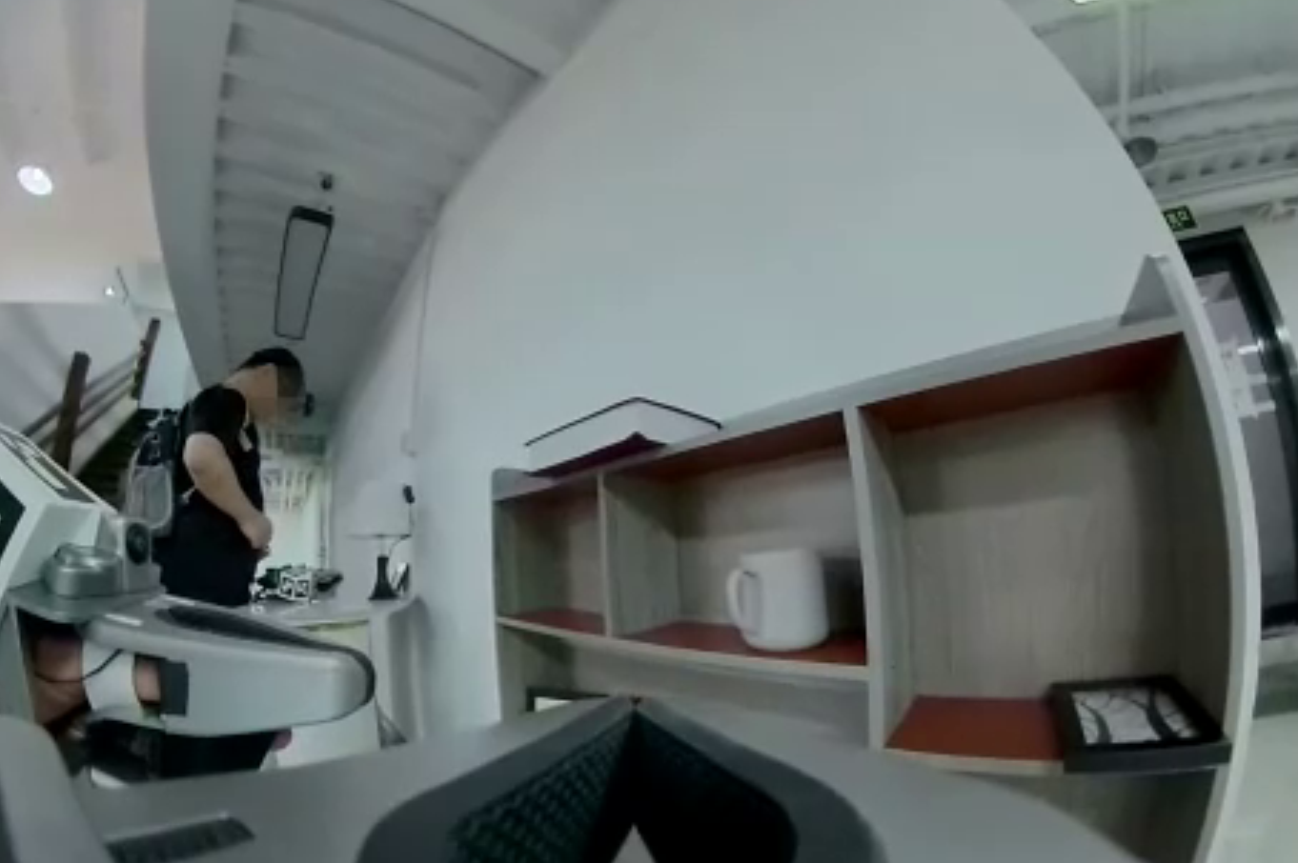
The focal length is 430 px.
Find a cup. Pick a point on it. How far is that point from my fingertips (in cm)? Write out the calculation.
Where the fingertips would meet: pixel (621, 698), depth ≈ 10.7 cm
Cup: pixel (776, 604), depth ≈ 37.3 cm
Forward = object depth − fingertip depth = 37.3 − 10.7 = 26.6 cm
Right of the fingertips ≈ 12.2 cm
Down from the fingertips ≈ 4.5 cm
Total distance = √(forward² + right² + down²) = √(26.6² + 12.2² + 4.5²) = 29.6 cm
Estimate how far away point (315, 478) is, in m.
3.859
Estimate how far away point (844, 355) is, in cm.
44.5
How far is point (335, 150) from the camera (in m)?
1.353
